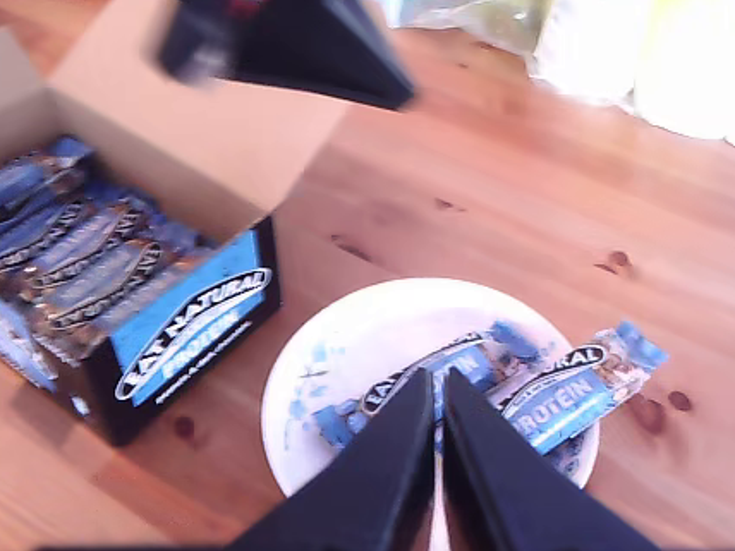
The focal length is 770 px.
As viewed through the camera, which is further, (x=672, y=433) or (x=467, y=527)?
(x=672, y=433)

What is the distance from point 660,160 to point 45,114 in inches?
19.92

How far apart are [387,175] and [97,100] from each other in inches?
9.09

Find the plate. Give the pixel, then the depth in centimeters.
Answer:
(325, 368), 49.5 centimeters

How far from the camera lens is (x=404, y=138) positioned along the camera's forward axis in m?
0.692

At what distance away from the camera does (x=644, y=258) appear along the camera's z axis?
58.4 centimetres

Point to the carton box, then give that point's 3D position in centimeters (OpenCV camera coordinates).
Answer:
(193,318), at (-10.2, 2.5, 46.8)

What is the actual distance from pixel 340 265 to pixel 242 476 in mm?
178

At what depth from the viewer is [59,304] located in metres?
0.528

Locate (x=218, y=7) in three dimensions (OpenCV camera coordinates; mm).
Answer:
(-47, -84, 244)

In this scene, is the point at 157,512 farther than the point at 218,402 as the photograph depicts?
No

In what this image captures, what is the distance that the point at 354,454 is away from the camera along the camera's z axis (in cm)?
10.1

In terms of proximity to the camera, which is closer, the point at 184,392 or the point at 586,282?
the point at 184,392

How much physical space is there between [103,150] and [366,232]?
0.203 m

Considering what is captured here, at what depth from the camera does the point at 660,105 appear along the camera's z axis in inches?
27.14

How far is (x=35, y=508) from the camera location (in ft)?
1.496

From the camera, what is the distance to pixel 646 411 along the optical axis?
489 mm

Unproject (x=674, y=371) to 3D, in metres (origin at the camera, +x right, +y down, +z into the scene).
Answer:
(0.204, 0.064, 0.510)

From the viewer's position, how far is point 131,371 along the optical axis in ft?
1.471
